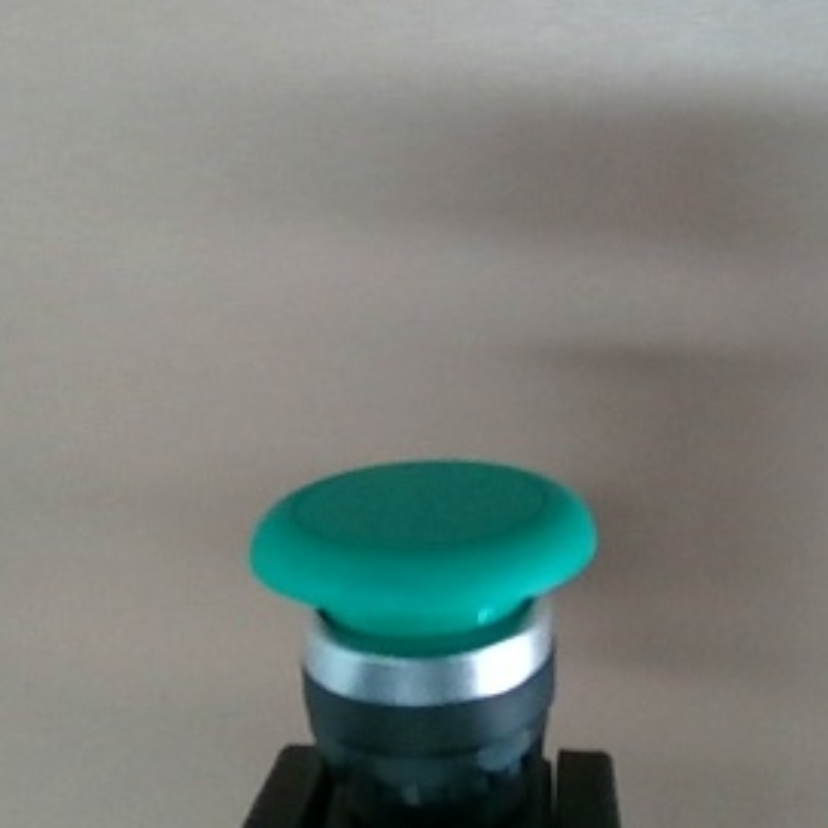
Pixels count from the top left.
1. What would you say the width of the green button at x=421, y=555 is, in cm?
The green button at x=421, y=555: about 4 cm.
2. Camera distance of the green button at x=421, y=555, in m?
That's 0.13 m.
